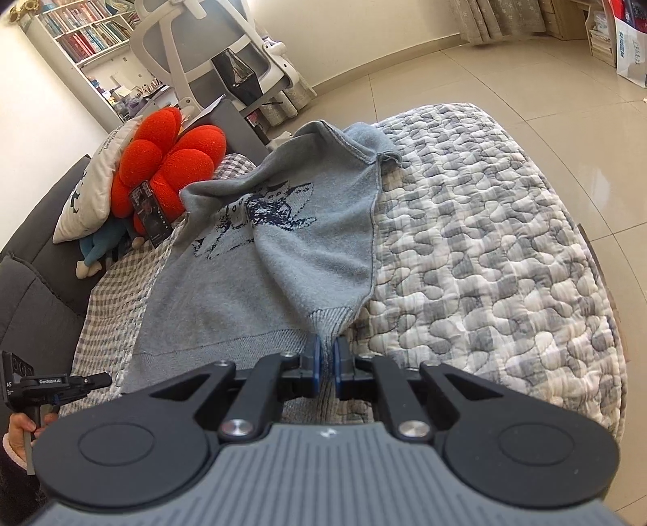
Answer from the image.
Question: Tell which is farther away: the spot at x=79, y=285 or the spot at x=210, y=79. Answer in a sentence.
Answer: Checking the spot at x=79, y=285 against the spot at x=210, y=79, the farther from the camera turns out to be the spot at x=210, y=79.

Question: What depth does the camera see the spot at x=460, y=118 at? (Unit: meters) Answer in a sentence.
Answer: Measured from the camera, the spot at x=460, y=118 is 0.348 m away.

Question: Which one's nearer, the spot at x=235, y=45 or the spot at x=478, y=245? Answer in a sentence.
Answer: Comparing the spot at x=235, y=45 with the spot at x=478, y=245, the nearer to the camera is the spot at x=478, y=245.

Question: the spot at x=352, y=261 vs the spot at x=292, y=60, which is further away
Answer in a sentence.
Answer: Of the spot at x=352, y=261 and the spot at x=292, y=60, the more remote from the camera is the spot at x=292, y=60.

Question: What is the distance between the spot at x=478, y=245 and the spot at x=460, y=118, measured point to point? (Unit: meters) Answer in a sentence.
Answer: Measured point to point, the spot at x=478, y=245 and the spot at x=460, y=118 are 0.230 m apart.

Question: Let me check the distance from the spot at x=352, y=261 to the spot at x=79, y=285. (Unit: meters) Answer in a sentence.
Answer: The direct distance between the spot at x=352, y=261 and the spot at x=79, y=285 works out to 0.945 m.

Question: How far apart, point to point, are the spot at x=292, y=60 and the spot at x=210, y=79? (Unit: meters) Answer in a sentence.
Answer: Going straight from the spot at x=292, y=60 to the spot at x=210, y=79 covers 1.257 m.

